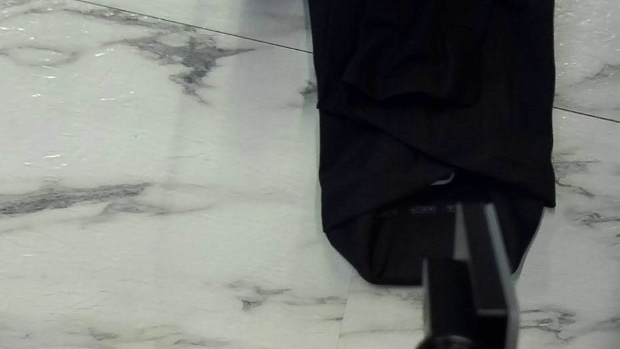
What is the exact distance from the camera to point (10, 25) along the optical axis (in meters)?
0.522

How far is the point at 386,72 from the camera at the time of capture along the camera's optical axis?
50.8cm

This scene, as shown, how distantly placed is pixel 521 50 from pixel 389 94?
0.117 meters

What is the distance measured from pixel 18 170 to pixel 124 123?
0.083m

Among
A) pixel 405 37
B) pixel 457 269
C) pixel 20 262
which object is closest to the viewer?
pixel 457 269

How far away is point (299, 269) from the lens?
569 millimetres

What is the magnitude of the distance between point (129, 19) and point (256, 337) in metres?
0.262

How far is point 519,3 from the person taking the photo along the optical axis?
20.78 inches

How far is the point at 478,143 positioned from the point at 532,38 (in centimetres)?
9.4

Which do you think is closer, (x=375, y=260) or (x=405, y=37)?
(x=405, y=37)

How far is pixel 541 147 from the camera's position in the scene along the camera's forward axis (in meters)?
0.546

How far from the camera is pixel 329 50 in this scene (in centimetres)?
52.6

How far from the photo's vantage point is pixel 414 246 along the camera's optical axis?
1.836 feet

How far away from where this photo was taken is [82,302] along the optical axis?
22.05 inches

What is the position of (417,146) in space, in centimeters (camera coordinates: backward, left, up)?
(-51.7, -8.1, 2.0)

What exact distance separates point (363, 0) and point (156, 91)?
16.6 cm

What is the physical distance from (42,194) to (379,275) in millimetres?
261

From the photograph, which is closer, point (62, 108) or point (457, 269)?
point (457, 269)

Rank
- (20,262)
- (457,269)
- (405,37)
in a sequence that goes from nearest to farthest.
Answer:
1. (457,269)
2. (405,37)
3. (20,262)

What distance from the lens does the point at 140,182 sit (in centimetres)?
54.7

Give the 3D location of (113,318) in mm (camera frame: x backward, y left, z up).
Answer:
(-564, 152, -113)

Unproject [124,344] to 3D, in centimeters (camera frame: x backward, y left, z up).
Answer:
(-56.8, 14.5, -13.5)

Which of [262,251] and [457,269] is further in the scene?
[262,251]
